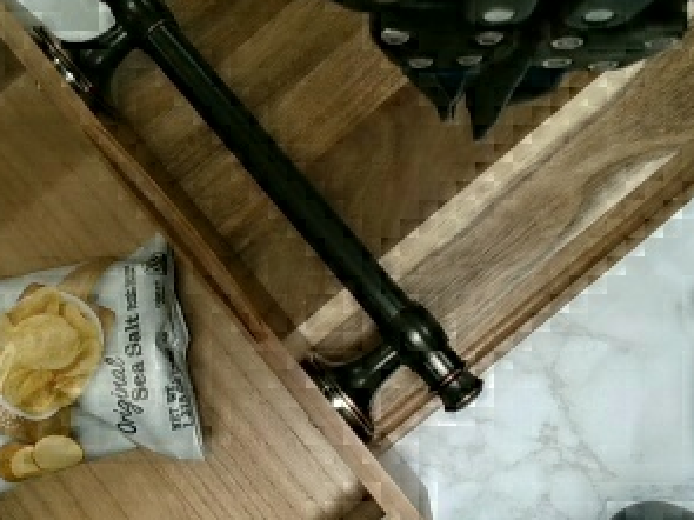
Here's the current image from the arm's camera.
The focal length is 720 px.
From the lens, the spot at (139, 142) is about 42.9 cm away.
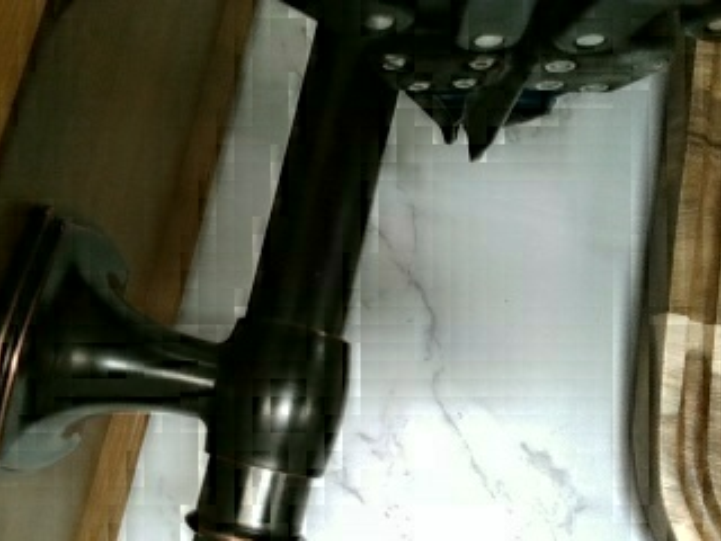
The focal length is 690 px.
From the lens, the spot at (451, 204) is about 23.2 cm away.
